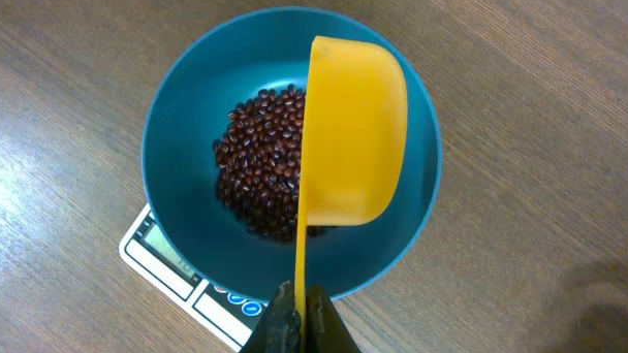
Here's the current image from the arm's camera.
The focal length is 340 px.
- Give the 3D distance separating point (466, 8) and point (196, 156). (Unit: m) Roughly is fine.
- It comes to 0.26 m.
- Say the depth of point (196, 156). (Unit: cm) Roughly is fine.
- Maybe 23 cm.
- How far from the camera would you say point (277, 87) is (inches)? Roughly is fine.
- 10 in from the camera.
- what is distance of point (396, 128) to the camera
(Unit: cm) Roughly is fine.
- 11 cm.
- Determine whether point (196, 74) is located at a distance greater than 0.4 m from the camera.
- No.
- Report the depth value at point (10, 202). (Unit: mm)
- It's about 288 mm away.
